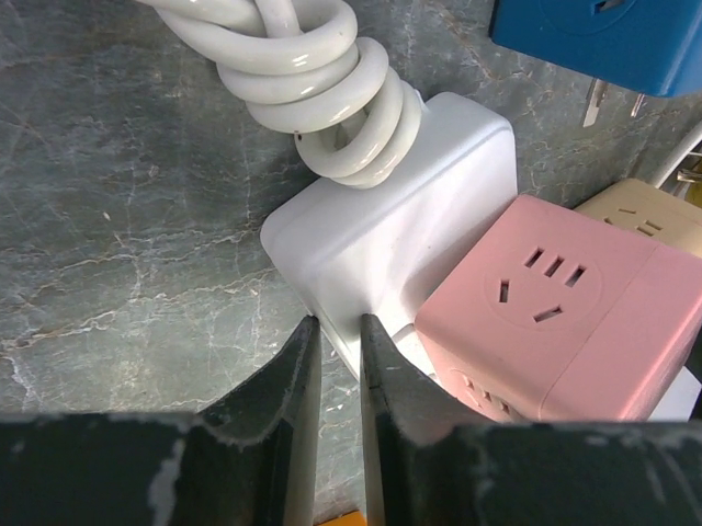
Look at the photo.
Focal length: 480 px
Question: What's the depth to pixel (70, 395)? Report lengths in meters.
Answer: 0.138 m

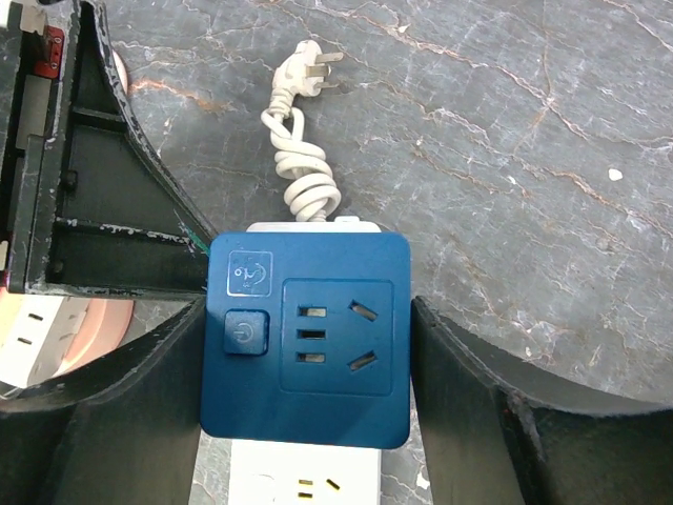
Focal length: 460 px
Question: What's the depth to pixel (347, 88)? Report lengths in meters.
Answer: 0.298 m

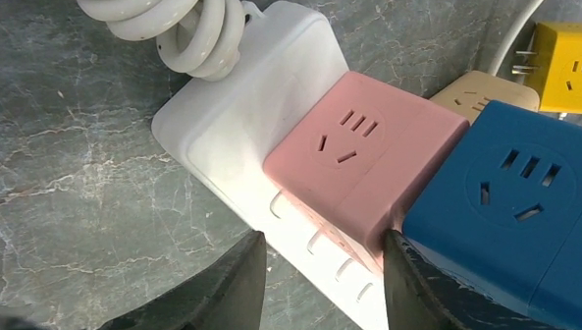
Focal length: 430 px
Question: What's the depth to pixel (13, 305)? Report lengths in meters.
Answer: 0.168 m

